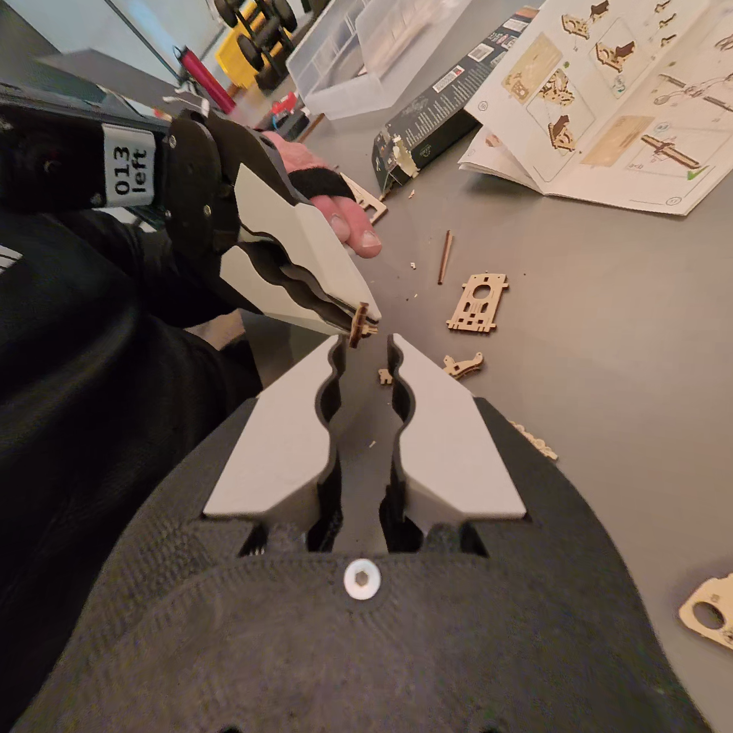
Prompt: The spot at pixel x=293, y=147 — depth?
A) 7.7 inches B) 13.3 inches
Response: A) 7.7 inches

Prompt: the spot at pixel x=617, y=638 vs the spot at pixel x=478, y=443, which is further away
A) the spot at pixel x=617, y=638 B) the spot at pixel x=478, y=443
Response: B) the spot at pixel x=478, y=443

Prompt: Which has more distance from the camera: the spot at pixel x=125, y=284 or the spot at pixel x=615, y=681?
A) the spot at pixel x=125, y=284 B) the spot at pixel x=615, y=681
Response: A) the spot at pixel x=125, y=284

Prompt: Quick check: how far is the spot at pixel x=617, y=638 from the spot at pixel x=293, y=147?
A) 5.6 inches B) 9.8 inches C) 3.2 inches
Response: B) 9.8 inches

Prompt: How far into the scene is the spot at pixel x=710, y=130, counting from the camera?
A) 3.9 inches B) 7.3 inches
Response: B) 7.3 inches

